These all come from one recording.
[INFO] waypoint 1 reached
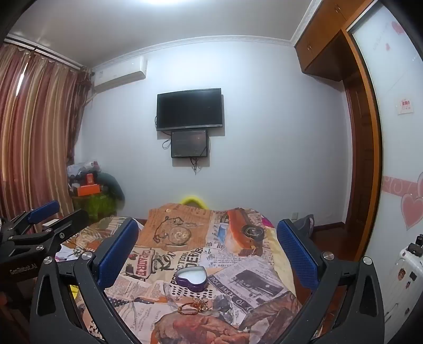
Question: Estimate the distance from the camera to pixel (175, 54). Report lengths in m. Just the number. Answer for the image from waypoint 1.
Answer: 1.65

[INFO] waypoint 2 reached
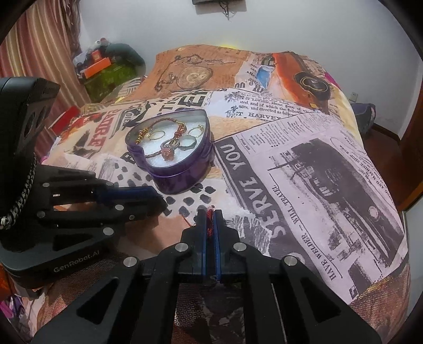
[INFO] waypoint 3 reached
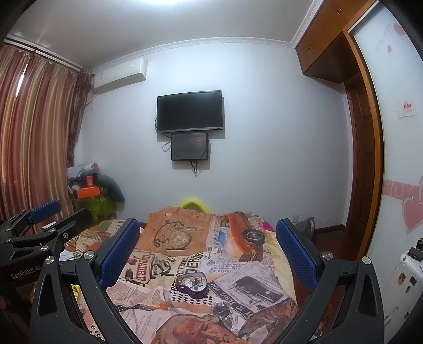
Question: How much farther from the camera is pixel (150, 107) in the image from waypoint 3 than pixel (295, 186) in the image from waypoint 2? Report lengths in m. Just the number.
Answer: 1.62

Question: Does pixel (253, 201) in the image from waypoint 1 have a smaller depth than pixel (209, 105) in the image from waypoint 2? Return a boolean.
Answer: false

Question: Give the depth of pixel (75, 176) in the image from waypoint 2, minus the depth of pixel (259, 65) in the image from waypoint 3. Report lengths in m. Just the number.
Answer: -1.44

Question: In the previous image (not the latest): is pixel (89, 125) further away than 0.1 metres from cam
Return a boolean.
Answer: true

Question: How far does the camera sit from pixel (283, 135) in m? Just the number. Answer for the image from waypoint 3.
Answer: 1.62

